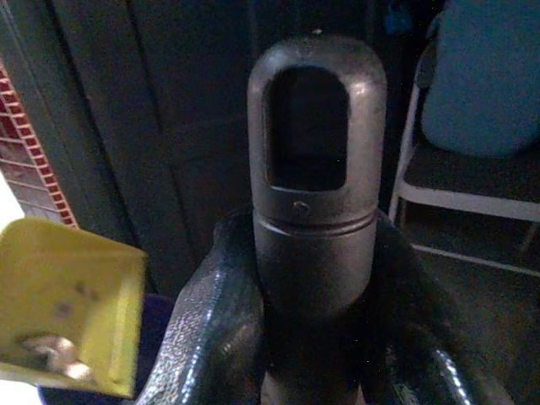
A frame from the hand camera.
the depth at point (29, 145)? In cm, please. 64.3
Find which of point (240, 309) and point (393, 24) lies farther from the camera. point (393, 24)
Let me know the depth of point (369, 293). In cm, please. 6.9
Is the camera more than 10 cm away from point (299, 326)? no
